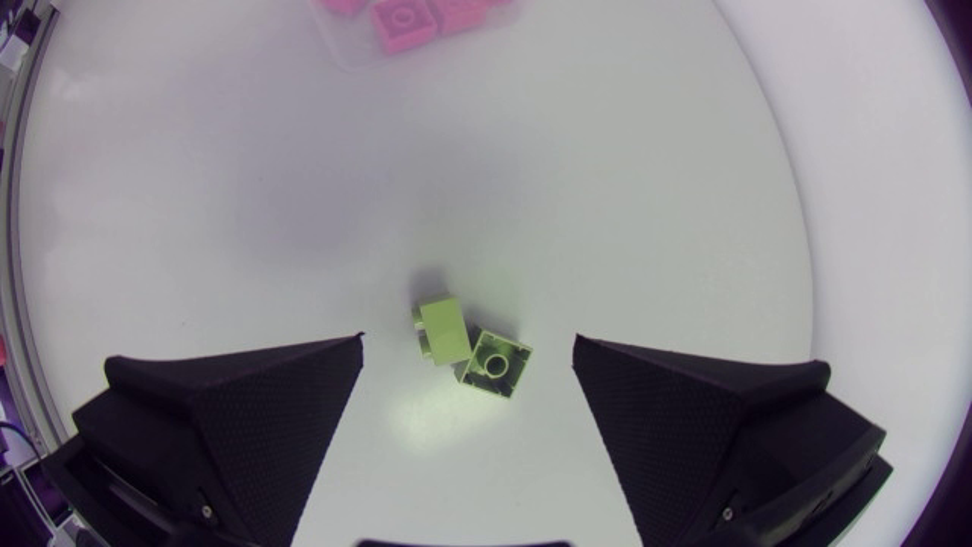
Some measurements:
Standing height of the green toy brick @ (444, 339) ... 31mm
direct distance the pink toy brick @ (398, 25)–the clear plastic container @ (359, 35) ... 28mm
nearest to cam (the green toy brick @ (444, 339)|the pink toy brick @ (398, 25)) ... the green toy brick
